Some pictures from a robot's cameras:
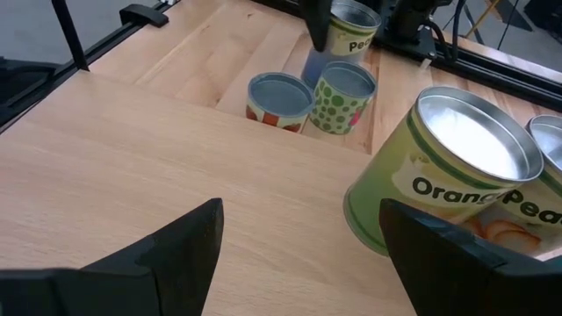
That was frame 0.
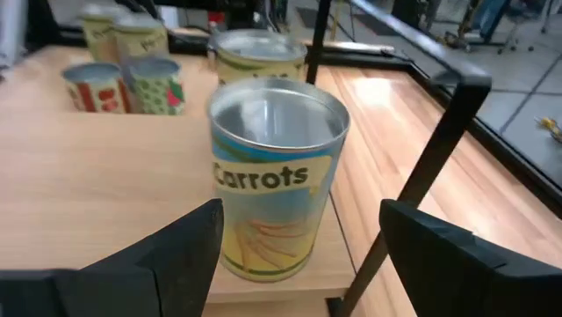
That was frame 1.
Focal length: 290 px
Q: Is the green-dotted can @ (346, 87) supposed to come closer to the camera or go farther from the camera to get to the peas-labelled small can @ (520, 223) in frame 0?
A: closer
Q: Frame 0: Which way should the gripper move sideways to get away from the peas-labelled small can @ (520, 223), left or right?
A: left
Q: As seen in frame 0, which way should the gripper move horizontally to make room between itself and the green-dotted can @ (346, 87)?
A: left
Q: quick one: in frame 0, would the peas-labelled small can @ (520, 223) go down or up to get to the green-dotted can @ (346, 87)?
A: up
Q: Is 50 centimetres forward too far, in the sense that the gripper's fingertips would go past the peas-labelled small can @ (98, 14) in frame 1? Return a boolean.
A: True
